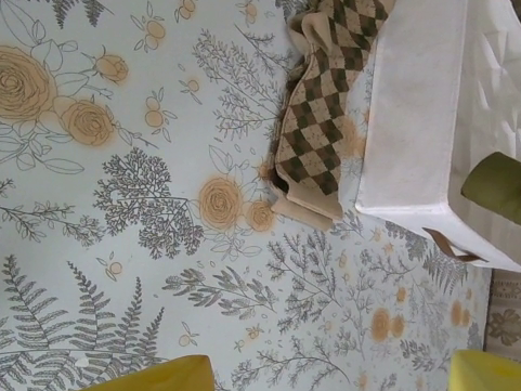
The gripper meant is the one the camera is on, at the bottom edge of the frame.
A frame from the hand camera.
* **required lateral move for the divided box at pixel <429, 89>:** Right
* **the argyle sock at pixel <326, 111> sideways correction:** 1 mm left
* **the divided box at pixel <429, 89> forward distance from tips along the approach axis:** 368 mm
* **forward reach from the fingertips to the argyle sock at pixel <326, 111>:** 344 mm
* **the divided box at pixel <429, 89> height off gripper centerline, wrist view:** 5 mm up
